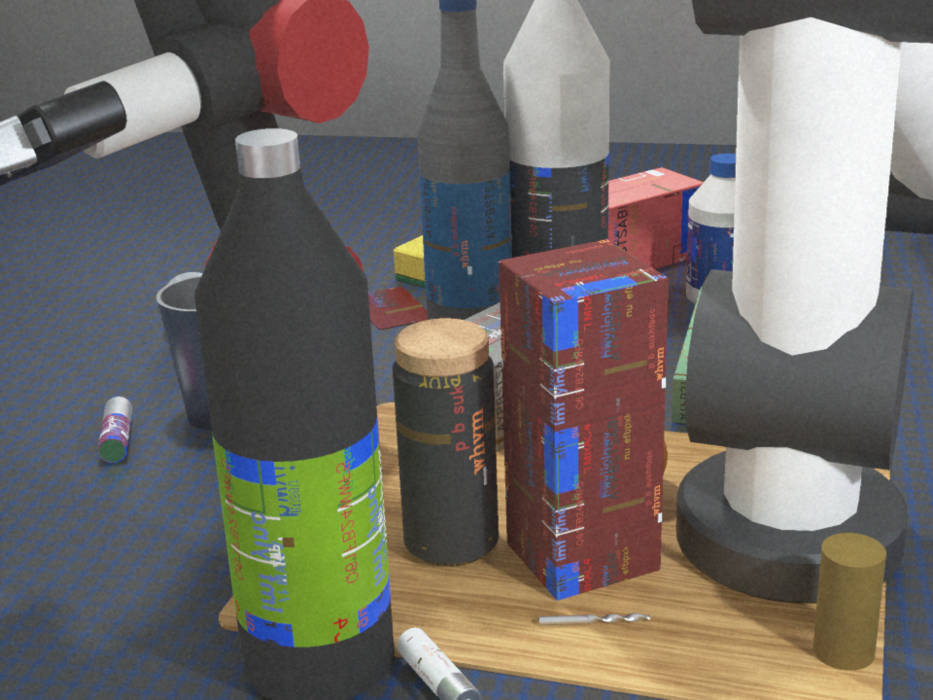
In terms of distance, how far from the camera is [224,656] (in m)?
0.806

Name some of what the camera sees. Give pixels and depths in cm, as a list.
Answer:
- card [395,308]: 126.6 cm

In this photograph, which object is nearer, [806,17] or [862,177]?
[806,17]

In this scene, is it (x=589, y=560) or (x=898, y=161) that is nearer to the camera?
(x=589, y=560)

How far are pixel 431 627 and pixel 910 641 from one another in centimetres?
27.9

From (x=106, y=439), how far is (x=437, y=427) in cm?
31.1

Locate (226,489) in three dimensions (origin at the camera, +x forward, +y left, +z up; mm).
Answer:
(720, 126, -73)

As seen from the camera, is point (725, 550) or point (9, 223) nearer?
point (725, 550)

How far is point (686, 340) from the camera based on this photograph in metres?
1.090

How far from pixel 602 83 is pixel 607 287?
1.289 ft

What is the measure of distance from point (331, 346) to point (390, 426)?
0.381 m

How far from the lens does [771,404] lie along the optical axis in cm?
79.2

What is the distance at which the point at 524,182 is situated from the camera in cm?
114.5

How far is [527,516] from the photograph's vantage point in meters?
0.855

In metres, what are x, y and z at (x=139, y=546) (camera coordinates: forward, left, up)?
(0.917, 0.219, -0.132)

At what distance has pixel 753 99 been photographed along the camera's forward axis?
731 mm

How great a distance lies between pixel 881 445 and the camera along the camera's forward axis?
783mm

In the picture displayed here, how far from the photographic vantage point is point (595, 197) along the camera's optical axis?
1151 millimetres
